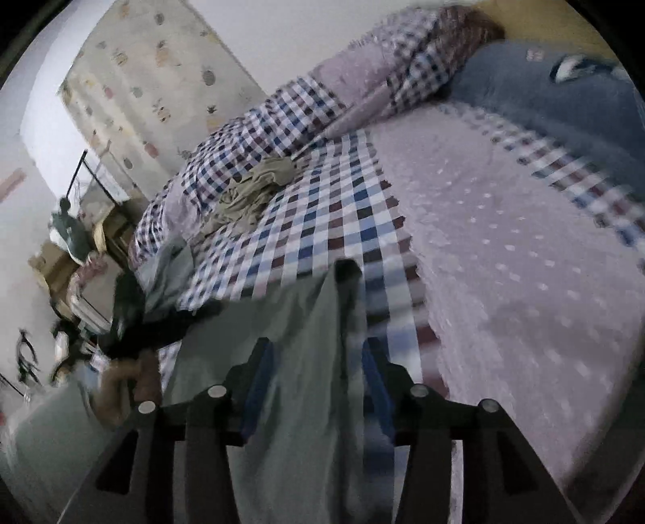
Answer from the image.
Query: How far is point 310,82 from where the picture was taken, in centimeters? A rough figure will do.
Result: 63 cm.
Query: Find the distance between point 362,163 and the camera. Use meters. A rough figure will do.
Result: 0.51 m.
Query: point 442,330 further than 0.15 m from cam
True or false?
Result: True.
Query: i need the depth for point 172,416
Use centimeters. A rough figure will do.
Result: 7 cm.
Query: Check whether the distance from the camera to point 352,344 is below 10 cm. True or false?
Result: False.
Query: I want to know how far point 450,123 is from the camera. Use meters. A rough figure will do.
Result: 0.47 m.
